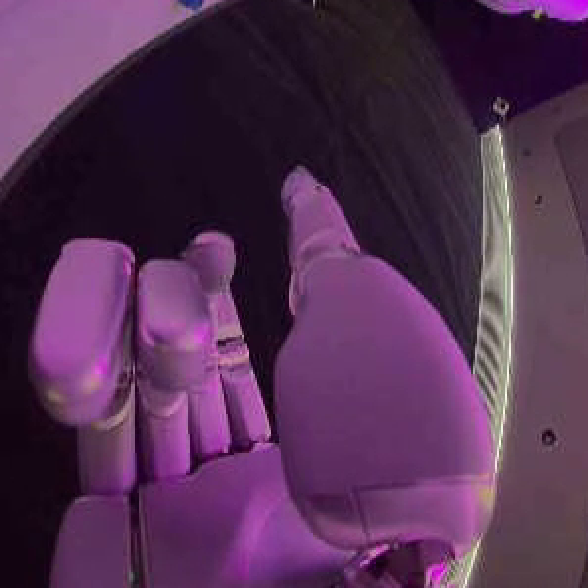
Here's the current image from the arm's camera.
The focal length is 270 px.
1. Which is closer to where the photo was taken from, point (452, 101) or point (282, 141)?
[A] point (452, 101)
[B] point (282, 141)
B
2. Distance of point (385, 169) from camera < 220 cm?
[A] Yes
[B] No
A
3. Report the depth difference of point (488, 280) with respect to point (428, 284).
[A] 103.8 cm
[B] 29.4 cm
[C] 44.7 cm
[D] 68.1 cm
C
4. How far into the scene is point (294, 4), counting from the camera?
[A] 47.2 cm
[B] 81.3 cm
B
